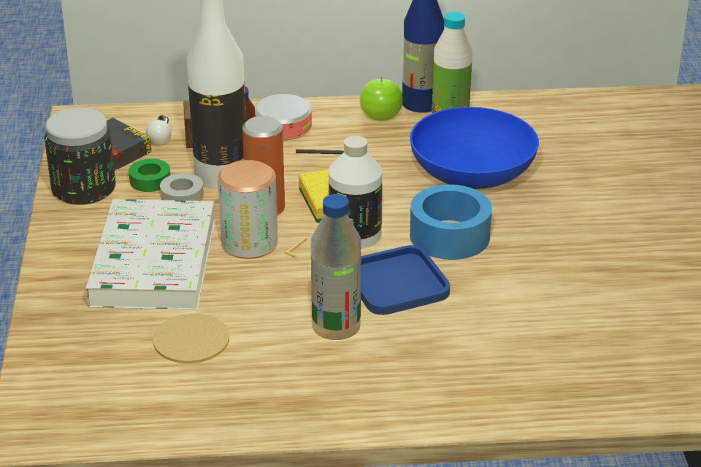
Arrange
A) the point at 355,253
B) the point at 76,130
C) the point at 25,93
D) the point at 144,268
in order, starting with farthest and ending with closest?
the point at 25,93 > the point at 76,130 > the point at 144,268 > the point at 355,253

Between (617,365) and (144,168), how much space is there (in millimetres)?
735

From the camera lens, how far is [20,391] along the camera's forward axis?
1.701 meters

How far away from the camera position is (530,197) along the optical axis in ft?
6.689

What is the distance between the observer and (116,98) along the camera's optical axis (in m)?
2.597

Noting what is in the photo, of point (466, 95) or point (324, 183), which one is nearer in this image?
point (324, 183)

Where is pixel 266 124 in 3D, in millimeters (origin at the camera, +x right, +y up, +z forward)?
(-110, 143, 1938)

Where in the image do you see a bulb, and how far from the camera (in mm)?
(159, 130), 2127 mm

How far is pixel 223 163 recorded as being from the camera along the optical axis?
79.94 inches

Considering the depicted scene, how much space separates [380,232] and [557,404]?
1.270 feet

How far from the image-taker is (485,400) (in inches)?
66.50

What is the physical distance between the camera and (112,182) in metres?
2.032

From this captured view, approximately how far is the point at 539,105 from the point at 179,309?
2.349ft

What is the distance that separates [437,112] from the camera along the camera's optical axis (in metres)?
2.123

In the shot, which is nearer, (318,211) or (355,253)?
(355,253)

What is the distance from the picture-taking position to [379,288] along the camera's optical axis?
1860mm

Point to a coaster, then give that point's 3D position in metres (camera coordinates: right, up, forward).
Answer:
[190, 338], at (-0.192, -0.126, 1.776)

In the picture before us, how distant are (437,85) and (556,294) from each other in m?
0.439

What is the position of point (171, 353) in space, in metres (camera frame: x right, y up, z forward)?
(-0.213, -0.143, 1.752)
